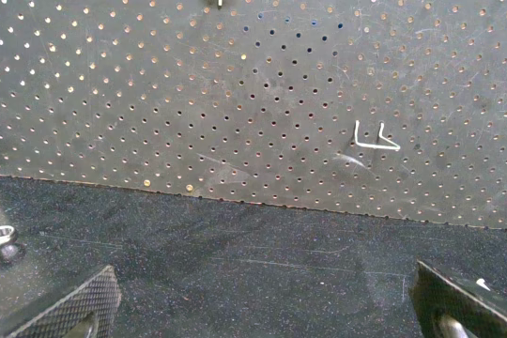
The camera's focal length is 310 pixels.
Which way should I push the U-shaped hook seen at (393,146) to get it closer to the silver wrench seen at (2,235): left or right, from the camera's view?
=> Left
Cutting the photo along a vertical line between the silver wrench seen at (2,235) and the U-shaped hook seen at (393,146), which half, right or left, would the silver wrench seen at (2,235) end up in?
=> Left
